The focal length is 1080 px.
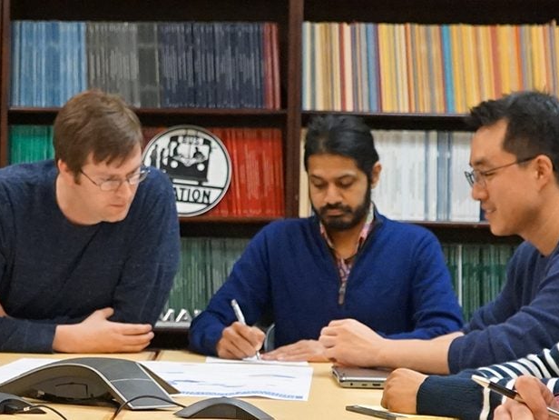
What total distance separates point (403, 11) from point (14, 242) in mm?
1584

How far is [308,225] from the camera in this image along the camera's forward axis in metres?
3.12

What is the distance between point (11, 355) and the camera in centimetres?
252

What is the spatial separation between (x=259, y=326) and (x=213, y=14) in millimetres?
1097

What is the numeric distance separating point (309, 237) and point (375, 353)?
0.80m

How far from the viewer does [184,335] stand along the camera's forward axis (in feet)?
11.5

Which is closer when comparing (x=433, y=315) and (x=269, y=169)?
(x=433, y=315)

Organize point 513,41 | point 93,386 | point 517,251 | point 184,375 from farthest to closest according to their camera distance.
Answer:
point 513,41 → point 517,251 → point 184,375 → point 93,386

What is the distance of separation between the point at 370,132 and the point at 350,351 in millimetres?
1045

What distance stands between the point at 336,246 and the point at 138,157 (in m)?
0.67

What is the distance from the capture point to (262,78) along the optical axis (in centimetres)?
348

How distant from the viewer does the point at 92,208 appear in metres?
2.75

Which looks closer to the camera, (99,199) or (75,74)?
(99,199)

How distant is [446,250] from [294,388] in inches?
67.1

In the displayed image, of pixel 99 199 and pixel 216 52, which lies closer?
pixel 99 199

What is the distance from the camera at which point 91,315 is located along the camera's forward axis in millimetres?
2701

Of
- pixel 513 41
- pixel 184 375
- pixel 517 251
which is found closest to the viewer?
pixel 184 375

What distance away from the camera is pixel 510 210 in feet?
8.27

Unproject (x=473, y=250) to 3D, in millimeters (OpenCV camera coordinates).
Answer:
(642, 134, 3552)

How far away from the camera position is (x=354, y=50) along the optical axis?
3462 millimetres

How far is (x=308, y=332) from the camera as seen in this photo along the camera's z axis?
3.04 m

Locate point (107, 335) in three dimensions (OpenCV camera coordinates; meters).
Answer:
(-0.41, 0.30, 2.60)

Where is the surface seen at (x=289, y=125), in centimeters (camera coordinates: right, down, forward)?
(3, -27, 340)
